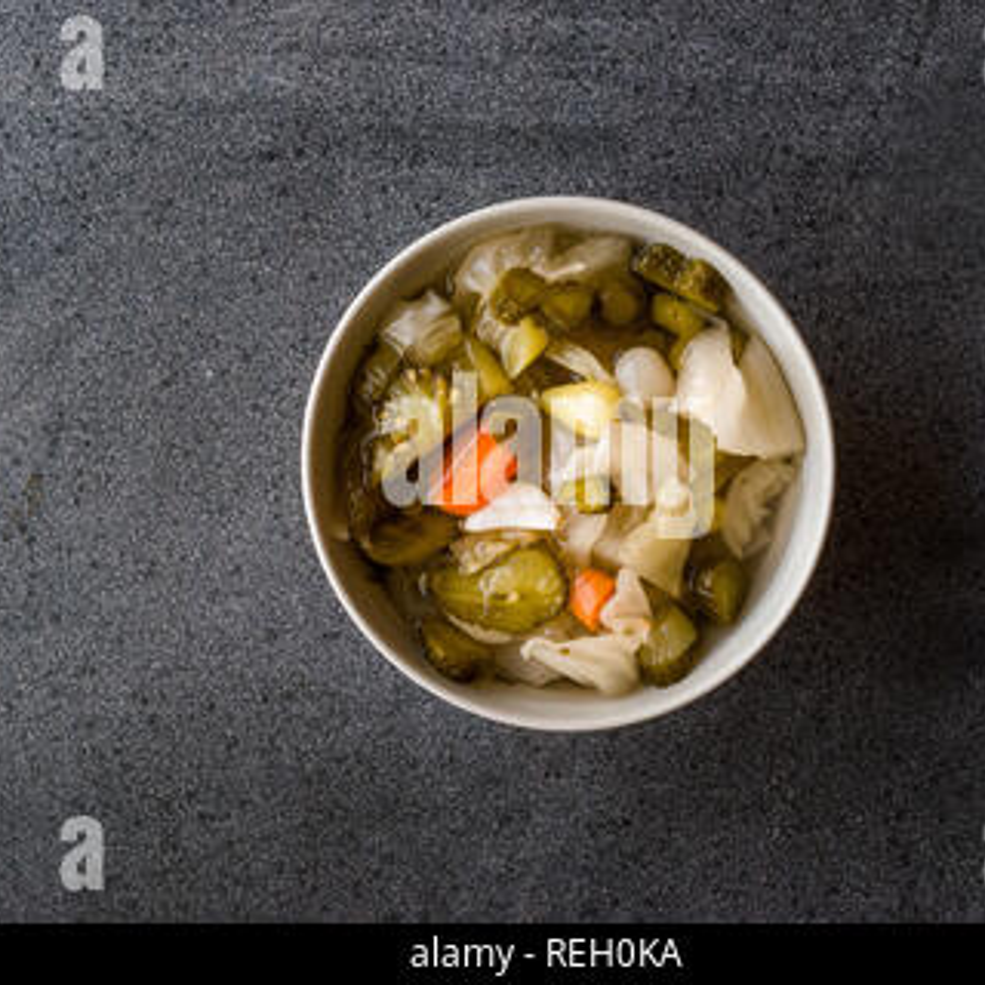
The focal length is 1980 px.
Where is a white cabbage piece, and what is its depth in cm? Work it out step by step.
Location: (740, 398)
Opposite edges: (687, 346), (795, 454)
Apparent span = √((795 - 687)² + (454 - 346)²) = 153 px
Real span ≈ 4.1 cm
Depth = focal length × real span / apparent span = 1980 × 4.1 / 153 = 53.1 cm
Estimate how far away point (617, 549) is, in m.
0.54
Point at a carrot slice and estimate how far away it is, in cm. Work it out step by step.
Location: (472, 475)
Opposite edges: (441, 509), (500, 444)
Apparent span = √((500 - 441)² + (509 - 444)²) = 88 px
Real span ≈ 2.4 cm
Depth = focal length × real span / apparent span = 1980 × 2.4 / 88 = 54.0 cm
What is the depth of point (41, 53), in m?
0.61
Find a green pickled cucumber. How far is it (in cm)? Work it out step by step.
Location: (503, 592)
Opposite edges: (435, 598), (564, 586)
Apparent span = √((564 - 435)² + (598 - 586)²) = 130 px
Real span ≈ 3.5 cm
Depth = focal length × real span / apparent span = 1980 × 3.5 / 130 = 53.3 cm
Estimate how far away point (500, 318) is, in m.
0.54
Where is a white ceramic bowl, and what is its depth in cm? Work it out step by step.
Location: (771, 567)
Opposite edges: (327, 358), (801, 580)
Apparent span = √((801 - 327)² + (580 - 358)²) = 523 px
Real span ≈ 14.3 cm
Depth = focal length × real span / apparent span = 1980 × 14.3 / 523 = 54.1 cm
